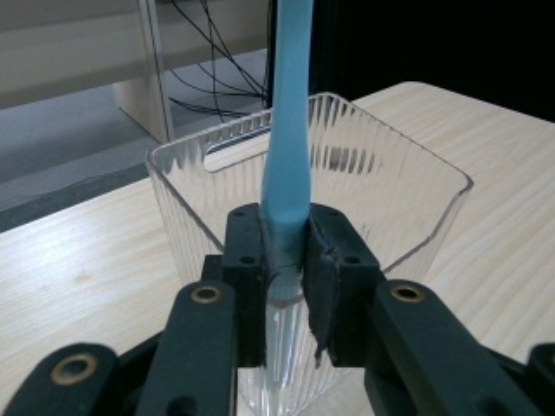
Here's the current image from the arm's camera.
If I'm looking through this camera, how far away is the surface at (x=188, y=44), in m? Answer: It's roughly 1.321 m from the lens.
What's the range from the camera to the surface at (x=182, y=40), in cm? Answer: Depth: 130.0 cm.
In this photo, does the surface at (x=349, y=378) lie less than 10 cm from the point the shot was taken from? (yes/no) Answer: no
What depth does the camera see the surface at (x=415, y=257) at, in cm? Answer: That's 15.4 cm.
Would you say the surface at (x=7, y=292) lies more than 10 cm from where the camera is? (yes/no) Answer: yes
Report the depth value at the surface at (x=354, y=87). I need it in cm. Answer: Maybe 121.2 cm.
